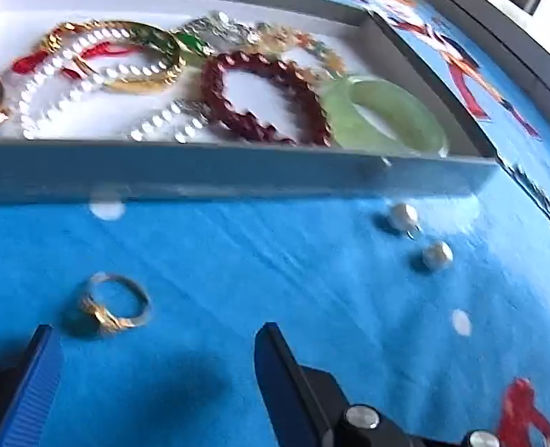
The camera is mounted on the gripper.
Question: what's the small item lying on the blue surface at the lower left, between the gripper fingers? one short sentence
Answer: It's a gold-coloured ring.

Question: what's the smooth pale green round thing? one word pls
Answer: Bangle

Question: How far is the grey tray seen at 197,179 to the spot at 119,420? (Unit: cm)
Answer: approximately 9.0 cm

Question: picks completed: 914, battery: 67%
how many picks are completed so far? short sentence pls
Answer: 914 picks are completed so far.

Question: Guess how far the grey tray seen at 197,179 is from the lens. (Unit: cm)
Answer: approximately 16.0 cm

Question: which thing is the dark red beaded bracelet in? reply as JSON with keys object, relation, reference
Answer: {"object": "dark red beaded bracelet", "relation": "in", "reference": "tray"}

